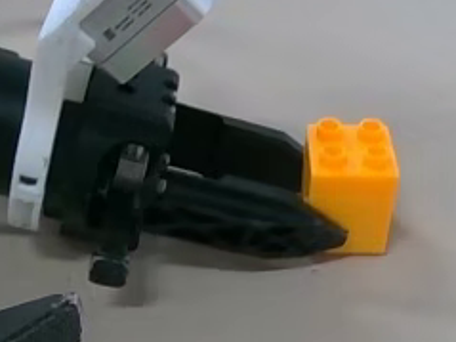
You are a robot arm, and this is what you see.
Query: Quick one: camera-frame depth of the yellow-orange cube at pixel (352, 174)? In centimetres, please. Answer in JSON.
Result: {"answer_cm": 25.6}
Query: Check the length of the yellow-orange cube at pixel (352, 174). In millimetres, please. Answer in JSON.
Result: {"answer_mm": 47}
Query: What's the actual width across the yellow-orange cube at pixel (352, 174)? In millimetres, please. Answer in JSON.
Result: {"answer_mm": 32}
